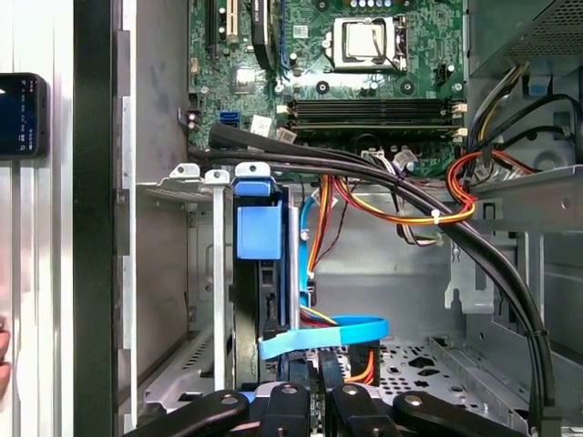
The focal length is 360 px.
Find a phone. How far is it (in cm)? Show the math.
Location: (23, 90)
Endpoints: (24, 73), (24, 157)
Span in pixels = 157 − 73 = 84 px
True span ≈ 7.8 cm
Distance from the camera = focal length × true span / span in pixels = 360 × 7.8 / 84 = 33.4 cm
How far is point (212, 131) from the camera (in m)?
0.262
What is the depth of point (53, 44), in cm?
34.4
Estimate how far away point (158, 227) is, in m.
0.260
